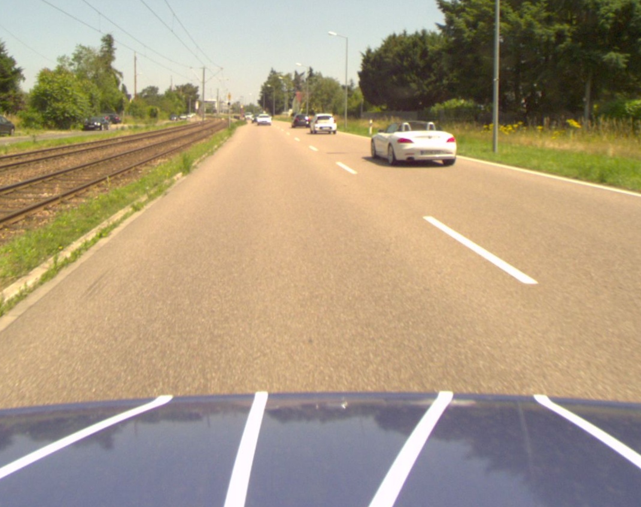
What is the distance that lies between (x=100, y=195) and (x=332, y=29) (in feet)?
129

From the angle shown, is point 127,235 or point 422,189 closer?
point 127,235

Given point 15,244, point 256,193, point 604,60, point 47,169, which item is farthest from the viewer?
point 604,60

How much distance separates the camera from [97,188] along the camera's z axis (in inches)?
462

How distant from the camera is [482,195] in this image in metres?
10.6

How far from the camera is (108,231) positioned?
24.3 feet

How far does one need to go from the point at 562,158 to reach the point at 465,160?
4.54m

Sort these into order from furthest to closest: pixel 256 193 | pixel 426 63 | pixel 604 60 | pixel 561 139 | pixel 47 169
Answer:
1. pixel 426 63
2. pixel 604 60
3. pixel 561 139
4. pixel 47 169
5. pixel 256 193

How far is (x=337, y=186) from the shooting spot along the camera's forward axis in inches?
459

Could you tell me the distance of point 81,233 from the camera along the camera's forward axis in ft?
24.3

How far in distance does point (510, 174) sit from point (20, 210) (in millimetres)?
10965

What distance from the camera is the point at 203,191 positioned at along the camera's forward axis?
38.2ft

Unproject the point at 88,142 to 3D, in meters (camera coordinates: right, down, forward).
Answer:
(-12.66, -5.84, 27.91)

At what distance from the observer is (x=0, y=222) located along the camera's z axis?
28.0ft

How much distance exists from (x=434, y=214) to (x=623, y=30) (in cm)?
2665

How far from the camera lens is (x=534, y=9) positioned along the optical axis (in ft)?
93.6

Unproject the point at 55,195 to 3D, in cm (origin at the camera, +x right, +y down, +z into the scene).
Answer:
(-578, -122, 1134)

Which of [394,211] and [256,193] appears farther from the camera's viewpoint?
[256,193]

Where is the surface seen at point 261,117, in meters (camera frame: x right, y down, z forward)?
(-7.72, -17.40, 68.14)

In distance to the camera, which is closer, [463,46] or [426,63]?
[463,46]

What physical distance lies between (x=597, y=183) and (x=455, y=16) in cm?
2667

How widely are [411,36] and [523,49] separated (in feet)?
87.8

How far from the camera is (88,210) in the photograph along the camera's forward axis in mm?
8799
